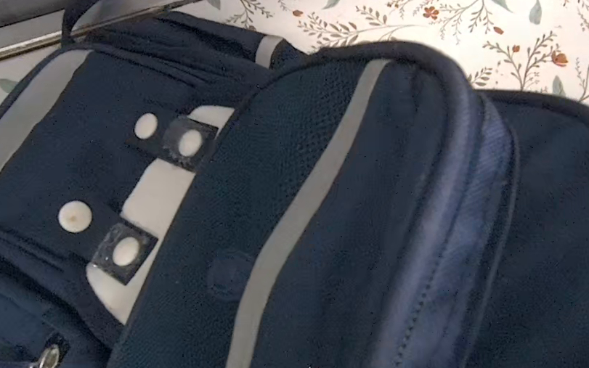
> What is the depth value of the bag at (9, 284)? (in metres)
0.289 metres
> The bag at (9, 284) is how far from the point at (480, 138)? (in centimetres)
27.6 centimetres
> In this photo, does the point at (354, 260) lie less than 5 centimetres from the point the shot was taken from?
nope
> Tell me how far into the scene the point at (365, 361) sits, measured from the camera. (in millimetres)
91 millimetres
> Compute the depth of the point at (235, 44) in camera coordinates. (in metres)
0.350 metres
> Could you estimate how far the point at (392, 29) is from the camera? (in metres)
0.439 metres
